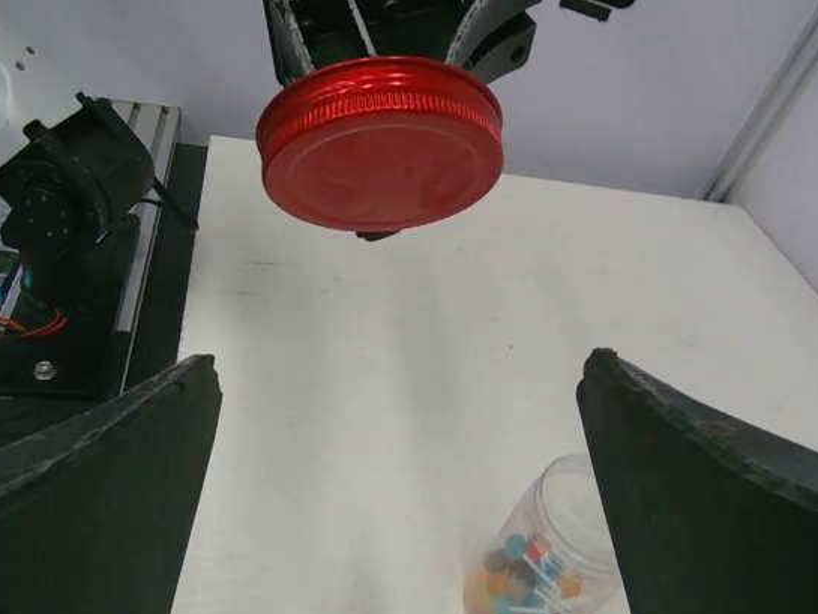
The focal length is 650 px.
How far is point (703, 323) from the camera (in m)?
0.660
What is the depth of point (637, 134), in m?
0.843
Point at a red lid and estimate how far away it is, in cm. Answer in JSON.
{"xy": [380, 129], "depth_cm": 14.4}
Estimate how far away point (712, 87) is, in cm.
80.8
